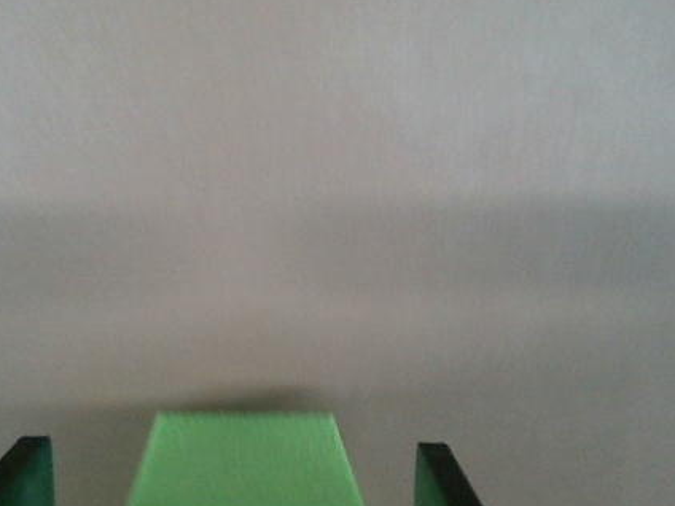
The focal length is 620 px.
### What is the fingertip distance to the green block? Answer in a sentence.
Distance from the claw tips to the green block is estimated at 1.7 cm.

